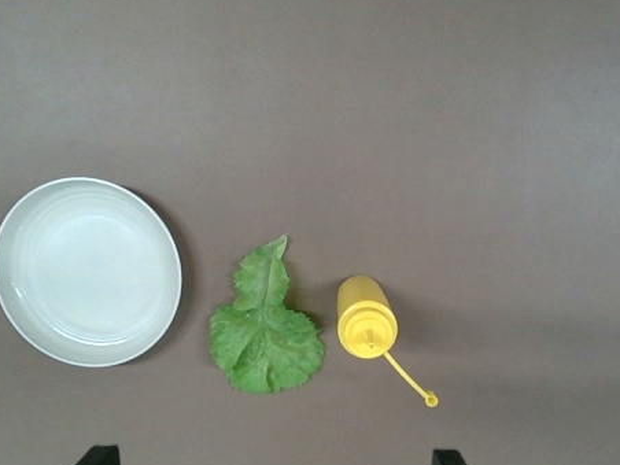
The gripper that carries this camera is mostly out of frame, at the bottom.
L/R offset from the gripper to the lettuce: Left: 0.037 metres
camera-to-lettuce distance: 0.557 metres
